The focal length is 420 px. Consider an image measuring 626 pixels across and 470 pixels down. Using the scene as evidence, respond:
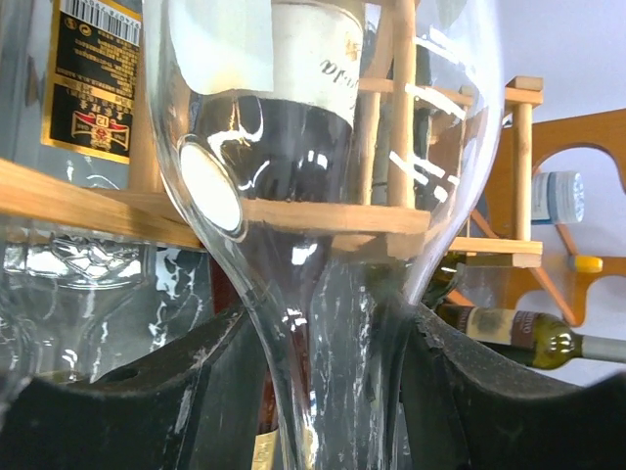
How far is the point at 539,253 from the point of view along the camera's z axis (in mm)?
269

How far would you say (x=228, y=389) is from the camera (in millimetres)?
88

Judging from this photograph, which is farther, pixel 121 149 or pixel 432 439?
pixel 121 149

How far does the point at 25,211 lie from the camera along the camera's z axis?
0.255 feet

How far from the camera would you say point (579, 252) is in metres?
0.837

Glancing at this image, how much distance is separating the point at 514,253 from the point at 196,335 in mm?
234

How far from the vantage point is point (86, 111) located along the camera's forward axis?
0.592 feet

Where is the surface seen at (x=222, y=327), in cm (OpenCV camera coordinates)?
(-2.1, 2.2, 10.1)

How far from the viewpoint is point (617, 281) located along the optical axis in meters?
0.852

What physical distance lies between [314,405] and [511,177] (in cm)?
24.9

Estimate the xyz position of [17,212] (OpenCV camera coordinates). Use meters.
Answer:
(-0.052, -0.004, 0.076)

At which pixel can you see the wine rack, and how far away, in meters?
(47, 194), 0.082 meters

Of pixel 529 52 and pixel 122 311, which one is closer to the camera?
pixel 122 311

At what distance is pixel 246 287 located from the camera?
0.104m

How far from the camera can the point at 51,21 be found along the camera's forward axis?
171 mm

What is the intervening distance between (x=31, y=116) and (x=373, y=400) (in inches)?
6.54

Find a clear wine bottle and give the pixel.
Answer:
[321, 117]

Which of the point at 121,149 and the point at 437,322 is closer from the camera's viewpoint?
the point at 437,322

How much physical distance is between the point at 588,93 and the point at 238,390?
970 mm
